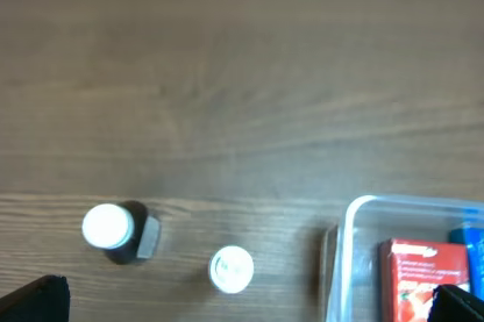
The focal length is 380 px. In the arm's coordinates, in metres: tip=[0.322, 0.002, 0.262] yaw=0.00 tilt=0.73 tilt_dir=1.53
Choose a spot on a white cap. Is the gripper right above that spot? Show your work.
White cap: at (232, 265)
Where the gripper would land: (233, 278)
Error right in the picture ≈ -0.002 m
Error up in the picture ≈ 0.011 m
Picture right, in the arm's axes = (cos(yaw), sin(yaw)) = (cos(0.00), sin(0.00)) = (1.000, 0.000)
Picture up, in the arm's axes = (-sin(yaw), cos(yaw)) = (0.000, 1.000)
Move = error right × picture right + error up × picture up = -0.002 × (1.000, 0.000) + 0.011 × (0.000, 1.000) = (-0.002, 0.011) m
Goal = tip + move = (0.322, 0.002) + (-0.002, 0.011) = (0.320, 0.013) m
Length of the move = √((-0.002)² + 0.011²) = 0.011 m
Lined up (within 0.02 m)? 0.011 < 0.02, so yes
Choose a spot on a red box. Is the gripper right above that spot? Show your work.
Red box: at (424, 265)
Where the gripper would land: (233, 278)
Error right in the picture ≈ 0.167 m
Error up in the picture ≈ 0.013 m
Picture right, in the arm's axes = (cos(yaw), sin(yaw)) = (cos(0.00), sin(0.00)) = (1.000, 0.000)
Picture up, in the arm's axes = (-sin(yaw), cos(yaw)) = (0.000, 1.000)
Move = error right × picture right + error up × picture up = 0.167 × (1.000, 0.000) + 0.013 × (0.000, 1.000) = (0.167, 0.013) m
Goal = tip + move = (0.322, 0.002) + (0.167, 0.013) = (0.489, 0.015) m
Length of the move = √(0.167² + 0.013²) = 0.168 m
Lined up (within 0.02 m)? 0.168 ≥ 0.02, so no
